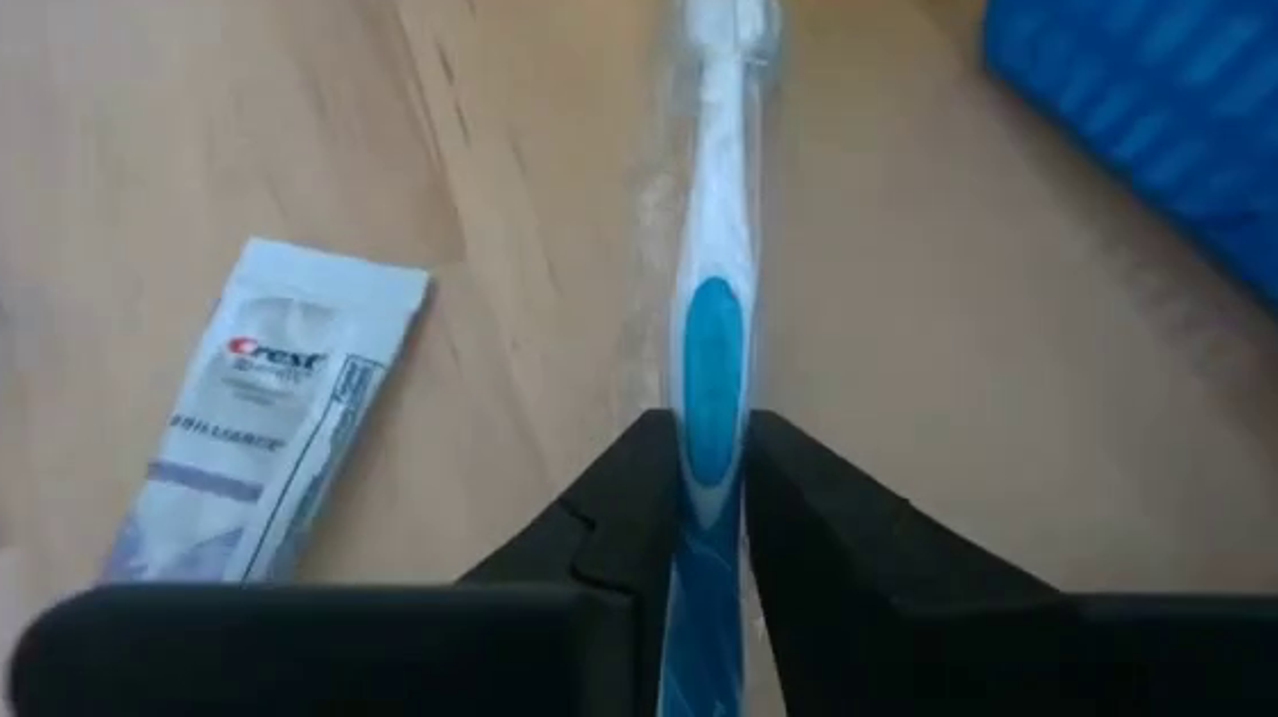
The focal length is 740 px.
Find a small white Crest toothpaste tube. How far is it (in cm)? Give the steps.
Position in the image: (301, 342)
Edges: (182, 390), (340, 461)
Size in pixels = √((340 − 182)² + (461 − 390)²) = 173 px
True size ≈ 3.0 cm
Depth = focal length × true size / size in pixels = 740 × 3.0 / 173 = 12.8 cm
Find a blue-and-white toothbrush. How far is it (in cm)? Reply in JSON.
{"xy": [732, 21], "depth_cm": 13.5}
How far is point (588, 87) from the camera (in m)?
0.159
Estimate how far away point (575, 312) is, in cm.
14.1
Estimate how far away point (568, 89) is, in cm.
15.9
